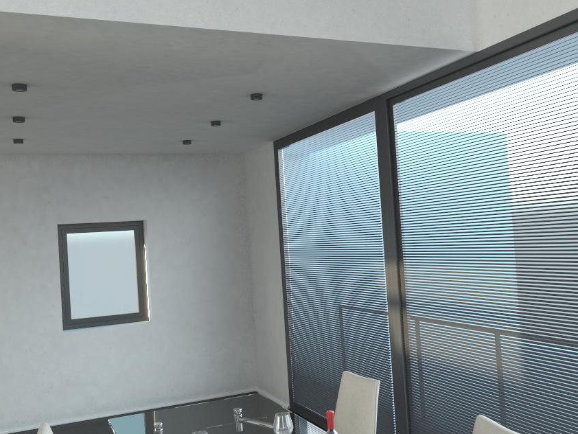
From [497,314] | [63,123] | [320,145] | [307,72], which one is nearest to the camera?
[497,314]

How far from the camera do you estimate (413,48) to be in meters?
3.32

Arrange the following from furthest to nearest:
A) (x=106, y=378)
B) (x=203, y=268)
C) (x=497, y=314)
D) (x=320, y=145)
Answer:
(x=203, y=268)
(x=106, y=378)
(x=320, y=145)
(x=497, y=314)

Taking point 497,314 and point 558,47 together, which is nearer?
point 558,47

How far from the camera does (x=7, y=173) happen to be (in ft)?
19.6

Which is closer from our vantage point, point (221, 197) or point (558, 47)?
point (558, 47)

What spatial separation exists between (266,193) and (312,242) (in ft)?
3.72

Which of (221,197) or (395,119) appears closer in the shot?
(395,119)

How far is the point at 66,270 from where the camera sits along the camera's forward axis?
20.8 feet

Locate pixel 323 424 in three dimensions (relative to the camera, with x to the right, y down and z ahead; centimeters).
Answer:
(31, 185, 543)

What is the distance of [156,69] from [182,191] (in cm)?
336

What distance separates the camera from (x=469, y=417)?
365 centimetres

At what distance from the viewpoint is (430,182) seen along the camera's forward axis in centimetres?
389

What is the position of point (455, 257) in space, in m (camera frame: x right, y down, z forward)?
(1.01, 0.24, 3.71)

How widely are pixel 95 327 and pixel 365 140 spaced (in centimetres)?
356

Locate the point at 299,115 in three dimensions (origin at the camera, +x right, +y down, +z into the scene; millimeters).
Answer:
(86, -825, 4935)

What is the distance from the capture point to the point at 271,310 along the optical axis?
6.43 m

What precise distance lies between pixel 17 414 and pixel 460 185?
15.7 feet

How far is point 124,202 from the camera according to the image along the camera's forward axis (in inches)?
253

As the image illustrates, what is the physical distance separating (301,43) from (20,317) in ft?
14.3

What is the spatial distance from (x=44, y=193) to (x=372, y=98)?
11.6 ft

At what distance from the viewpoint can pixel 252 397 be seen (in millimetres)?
3791

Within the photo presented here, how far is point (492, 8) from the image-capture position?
11.0 ft
